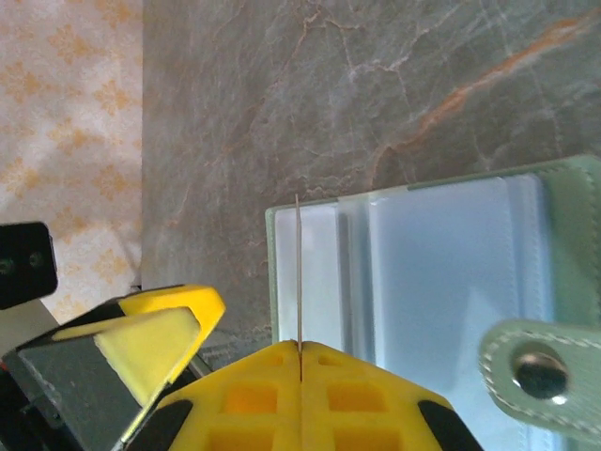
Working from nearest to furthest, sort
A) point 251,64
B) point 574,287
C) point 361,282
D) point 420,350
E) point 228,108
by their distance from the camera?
point 574,287 → point 420,350 → point 361,282 → point 251,64 → point 228,108

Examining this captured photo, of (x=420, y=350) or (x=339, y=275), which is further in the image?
(x=339, y=275)

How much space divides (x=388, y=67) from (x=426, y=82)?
0.022 meters

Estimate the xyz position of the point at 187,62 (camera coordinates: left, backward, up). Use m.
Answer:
(0.118, -0.369, 0.162)

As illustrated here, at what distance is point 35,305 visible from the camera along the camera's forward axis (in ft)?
0.659

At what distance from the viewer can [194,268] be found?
353 millimetres

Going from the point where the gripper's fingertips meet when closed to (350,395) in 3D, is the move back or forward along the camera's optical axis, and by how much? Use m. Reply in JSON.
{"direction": "back", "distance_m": 0.021}

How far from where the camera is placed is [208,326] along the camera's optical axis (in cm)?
20.9

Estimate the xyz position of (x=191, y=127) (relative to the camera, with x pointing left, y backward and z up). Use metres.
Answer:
(0.111, -0.359, 0.093)

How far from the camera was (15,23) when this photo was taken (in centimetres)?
53.2

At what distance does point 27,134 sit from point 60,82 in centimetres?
9.6

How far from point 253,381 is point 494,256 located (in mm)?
74

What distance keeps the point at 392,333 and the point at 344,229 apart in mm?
45

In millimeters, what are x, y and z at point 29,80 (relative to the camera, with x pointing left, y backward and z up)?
(411, -544, 213)

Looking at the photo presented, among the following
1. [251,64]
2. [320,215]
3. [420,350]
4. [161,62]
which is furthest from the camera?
[161,62]

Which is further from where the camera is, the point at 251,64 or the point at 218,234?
the point at 218,234

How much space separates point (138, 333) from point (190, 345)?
0.91 inches

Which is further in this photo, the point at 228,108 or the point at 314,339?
the point at 228,108

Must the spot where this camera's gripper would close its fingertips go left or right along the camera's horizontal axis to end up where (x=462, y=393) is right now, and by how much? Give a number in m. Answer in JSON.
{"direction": "right", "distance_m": 0.047}

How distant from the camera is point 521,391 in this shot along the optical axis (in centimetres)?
7.5

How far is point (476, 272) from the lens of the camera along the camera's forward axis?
107 mm

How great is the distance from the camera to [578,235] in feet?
0.309

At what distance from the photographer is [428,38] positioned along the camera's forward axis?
132 mm

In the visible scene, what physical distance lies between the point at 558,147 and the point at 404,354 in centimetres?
8.0

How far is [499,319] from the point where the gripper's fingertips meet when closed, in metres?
0.055

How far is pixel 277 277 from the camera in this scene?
199 mm

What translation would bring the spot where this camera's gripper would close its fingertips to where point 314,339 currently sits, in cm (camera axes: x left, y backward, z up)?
(-0.4, -7.9, -2.0)
